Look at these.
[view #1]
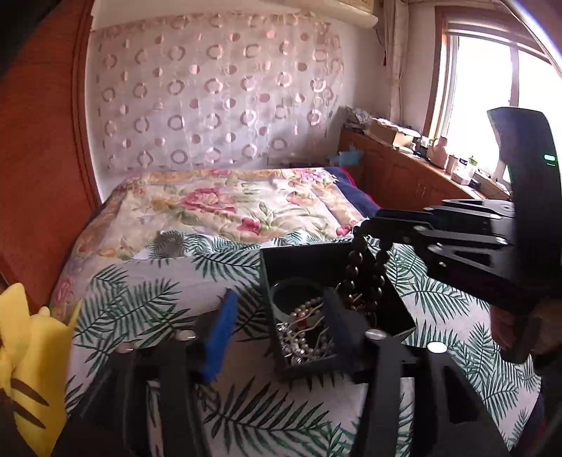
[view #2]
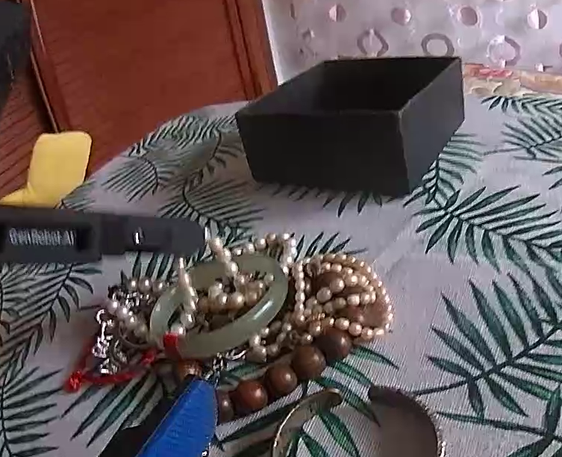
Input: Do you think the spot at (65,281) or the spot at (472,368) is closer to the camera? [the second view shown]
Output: The spot at (472,368).
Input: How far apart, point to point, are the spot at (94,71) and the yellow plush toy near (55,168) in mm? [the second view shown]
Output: 421 mm.
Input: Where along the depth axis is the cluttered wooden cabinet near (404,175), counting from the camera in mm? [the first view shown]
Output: 1376 mm.
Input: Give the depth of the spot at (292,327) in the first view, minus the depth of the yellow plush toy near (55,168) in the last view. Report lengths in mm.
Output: -483 mm.
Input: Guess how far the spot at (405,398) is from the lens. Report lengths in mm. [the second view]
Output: 153 mm.
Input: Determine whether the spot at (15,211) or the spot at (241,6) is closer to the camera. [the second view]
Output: The spot at (15,211).
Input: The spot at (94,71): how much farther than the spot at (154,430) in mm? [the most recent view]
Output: 908 mm.
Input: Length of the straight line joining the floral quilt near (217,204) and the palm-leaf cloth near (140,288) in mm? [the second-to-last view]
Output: 770 mm.
